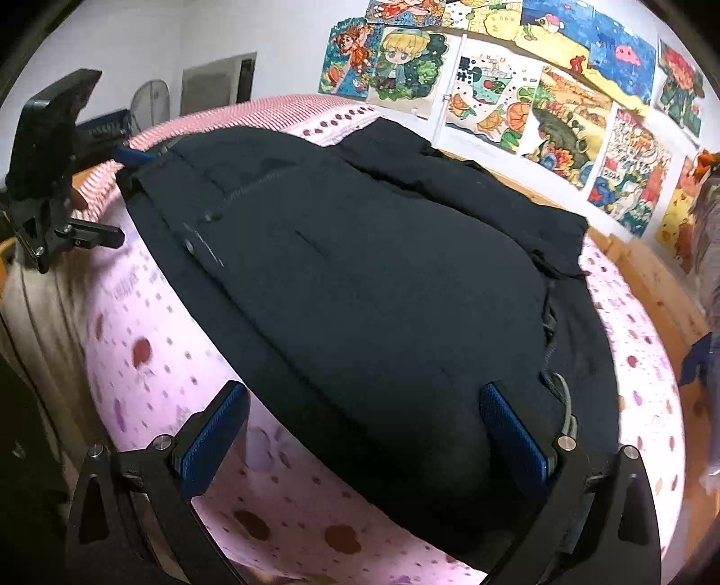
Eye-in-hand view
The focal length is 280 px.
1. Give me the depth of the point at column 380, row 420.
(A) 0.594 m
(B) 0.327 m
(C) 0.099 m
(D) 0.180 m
(C)
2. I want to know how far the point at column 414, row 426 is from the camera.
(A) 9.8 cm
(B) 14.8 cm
(A)
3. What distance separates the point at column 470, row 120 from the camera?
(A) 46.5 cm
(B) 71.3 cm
(B)
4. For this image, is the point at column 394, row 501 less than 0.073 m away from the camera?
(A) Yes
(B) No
(B)
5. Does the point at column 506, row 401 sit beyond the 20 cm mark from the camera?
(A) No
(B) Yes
(A)
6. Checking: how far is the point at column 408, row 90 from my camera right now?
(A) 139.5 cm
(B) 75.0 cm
(B)
